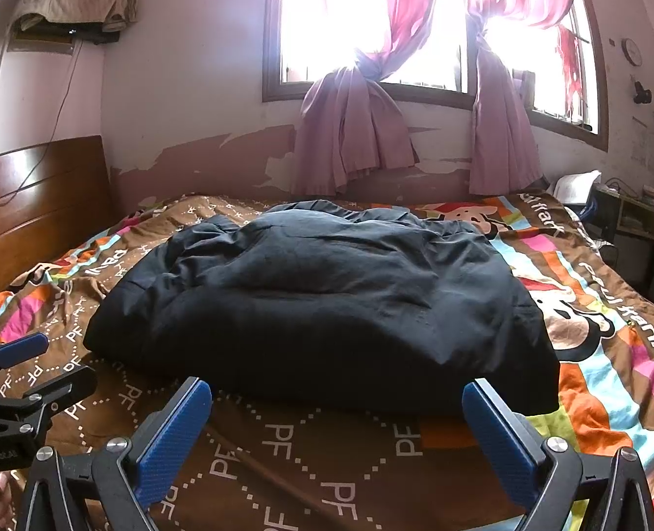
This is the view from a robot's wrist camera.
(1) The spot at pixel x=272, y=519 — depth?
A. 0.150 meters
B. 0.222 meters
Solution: A
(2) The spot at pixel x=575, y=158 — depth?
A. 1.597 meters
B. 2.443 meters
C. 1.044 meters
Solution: C
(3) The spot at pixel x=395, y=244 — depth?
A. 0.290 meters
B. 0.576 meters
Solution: A
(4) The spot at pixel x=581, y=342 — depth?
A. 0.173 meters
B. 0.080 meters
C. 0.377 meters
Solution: C
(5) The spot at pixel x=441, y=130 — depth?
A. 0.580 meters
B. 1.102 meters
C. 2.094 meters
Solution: B
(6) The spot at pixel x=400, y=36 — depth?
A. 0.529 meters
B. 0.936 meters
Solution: B
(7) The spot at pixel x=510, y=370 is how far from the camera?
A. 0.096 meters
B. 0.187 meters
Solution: B
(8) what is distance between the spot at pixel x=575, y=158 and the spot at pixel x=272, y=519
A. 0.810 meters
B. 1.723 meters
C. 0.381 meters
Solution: B
